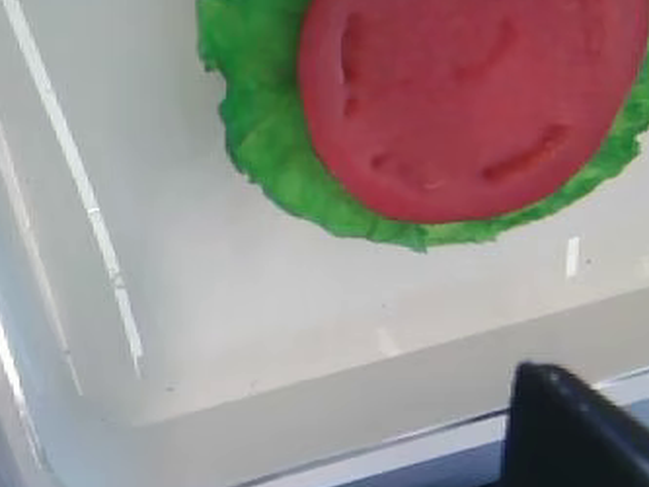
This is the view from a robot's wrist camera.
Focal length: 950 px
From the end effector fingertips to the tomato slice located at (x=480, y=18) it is 11.7 cm.
